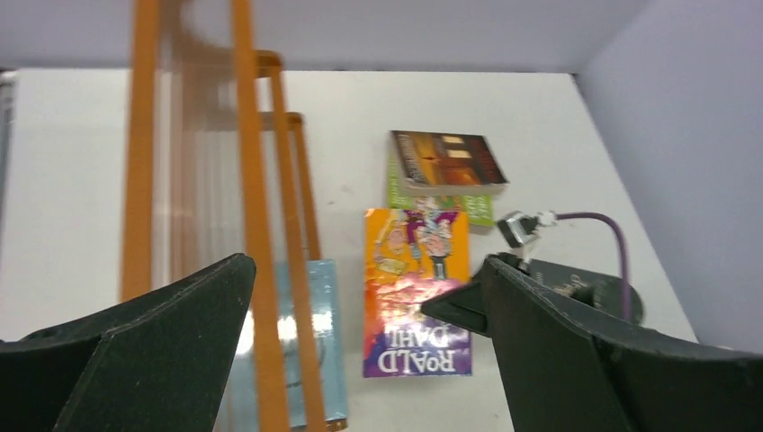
Need depth of the Roald Dahl book at (417, 238) from the camera. [cm]
Answer: The estimated depth of the Roald Dahl book at (417, 238) from the camera is 47.2 cm.
left or right of the jaws: the Roald Dahl book at (417, 238)
Answer: The lateral correction needed for the Roald Dahl book at (417, 238) is to the right.
